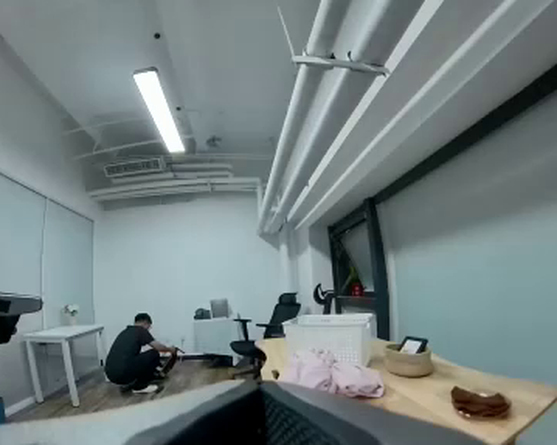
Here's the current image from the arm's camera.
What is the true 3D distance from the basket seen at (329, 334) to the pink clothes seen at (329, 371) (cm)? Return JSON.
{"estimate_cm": 21.1}
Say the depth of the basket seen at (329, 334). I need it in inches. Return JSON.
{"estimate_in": 33.1}
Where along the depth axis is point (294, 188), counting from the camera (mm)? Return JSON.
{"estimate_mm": 2219}
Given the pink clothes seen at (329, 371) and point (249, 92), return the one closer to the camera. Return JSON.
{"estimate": "pink clothes seen at (329, 371)"}
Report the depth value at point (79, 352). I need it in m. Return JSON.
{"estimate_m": 2.298}
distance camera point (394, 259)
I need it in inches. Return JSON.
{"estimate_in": 71.0}
